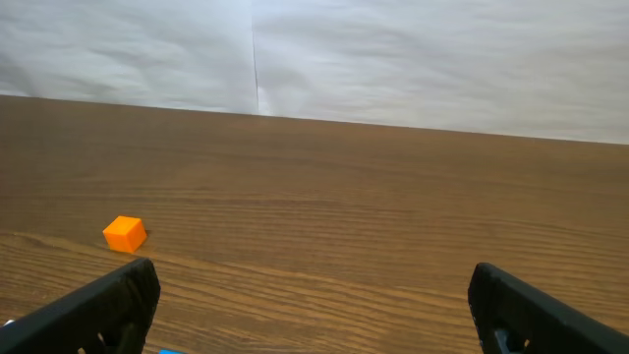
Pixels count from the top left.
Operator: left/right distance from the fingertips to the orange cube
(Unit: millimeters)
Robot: left 197 millimetres
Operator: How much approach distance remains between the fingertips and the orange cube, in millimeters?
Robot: 187 millimetres
